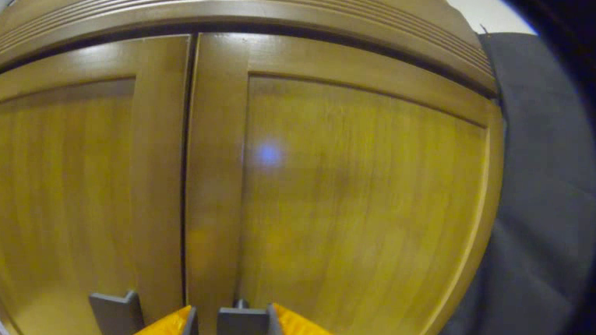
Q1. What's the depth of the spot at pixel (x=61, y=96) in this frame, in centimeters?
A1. 9.9 centimeters

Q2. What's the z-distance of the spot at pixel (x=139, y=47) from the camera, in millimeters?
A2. 110 millimeters

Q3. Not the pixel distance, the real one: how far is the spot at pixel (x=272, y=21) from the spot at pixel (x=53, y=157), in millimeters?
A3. 166 millimeters

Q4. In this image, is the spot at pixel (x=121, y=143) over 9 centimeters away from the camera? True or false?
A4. true

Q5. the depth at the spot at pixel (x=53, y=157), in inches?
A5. 4.0 inches

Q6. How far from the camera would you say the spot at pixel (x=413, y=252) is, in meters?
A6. 0.170 meters

